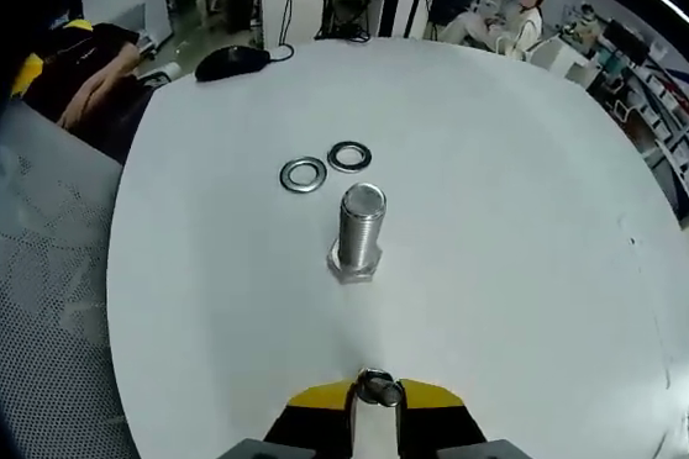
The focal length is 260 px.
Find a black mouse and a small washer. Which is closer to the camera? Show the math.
Black mouse: at (237, 59), depth ≈ 22.4 cm
Small washer: at (341, 146), depth ≈ 19.6 cm
Depths: 19.6 < 22.4
Closer: small washer
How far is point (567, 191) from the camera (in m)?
0.224
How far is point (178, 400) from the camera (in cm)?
11.4
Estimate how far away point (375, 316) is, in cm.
14.9
